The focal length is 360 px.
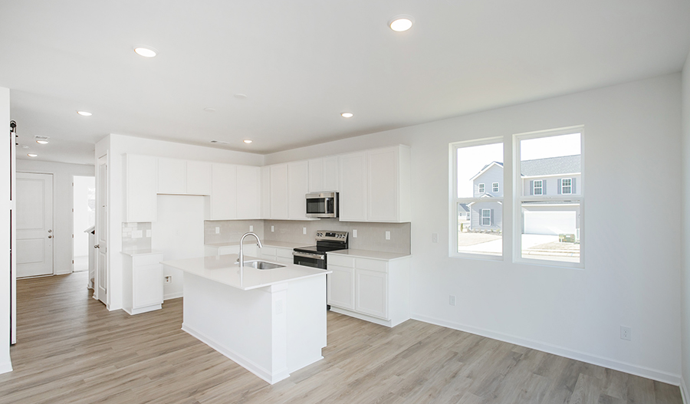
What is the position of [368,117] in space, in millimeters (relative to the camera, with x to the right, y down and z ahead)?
(278, -1003, 4297)

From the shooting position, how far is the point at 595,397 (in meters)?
2.73

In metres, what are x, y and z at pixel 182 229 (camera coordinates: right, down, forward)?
(-2.64, 0.45, 5.86)

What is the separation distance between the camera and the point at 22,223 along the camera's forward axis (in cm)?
752

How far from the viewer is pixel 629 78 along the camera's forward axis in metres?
3.04

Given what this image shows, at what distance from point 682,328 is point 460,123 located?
2692mm

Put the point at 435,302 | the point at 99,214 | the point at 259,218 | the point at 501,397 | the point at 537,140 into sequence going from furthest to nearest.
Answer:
the point at 259,218, the point at 99,214, the point at 435,302, the point at 537,140, the point at 501,397

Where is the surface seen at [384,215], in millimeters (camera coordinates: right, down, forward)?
(509, 168, 4656)

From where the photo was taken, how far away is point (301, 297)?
130 inches

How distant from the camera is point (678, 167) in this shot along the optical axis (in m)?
2.90

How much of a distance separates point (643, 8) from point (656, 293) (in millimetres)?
2311

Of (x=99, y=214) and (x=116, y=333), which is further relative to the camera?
(x=99, y=214)

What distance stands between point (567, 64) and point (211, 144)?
5.05 metres

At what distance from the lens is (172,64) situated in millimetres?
2680

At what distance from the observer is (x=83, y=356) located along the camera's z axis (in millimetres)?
3479

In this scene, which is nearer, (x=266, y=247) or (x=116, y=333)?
(x=116, y=333)

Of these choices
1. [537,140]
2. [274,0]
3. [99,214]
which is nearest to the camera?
[274,0]

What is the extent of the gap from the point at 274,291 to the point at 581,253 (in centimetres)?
287

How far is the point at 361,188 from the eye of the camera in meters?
4.91

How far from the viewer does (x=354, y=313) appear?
15.4ft

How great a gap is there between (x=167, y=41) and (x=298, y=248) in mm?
3570

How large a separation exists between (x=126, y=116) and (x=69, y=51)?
1.81m

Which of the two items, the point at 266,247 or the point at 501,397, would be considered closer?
the point at 501,397
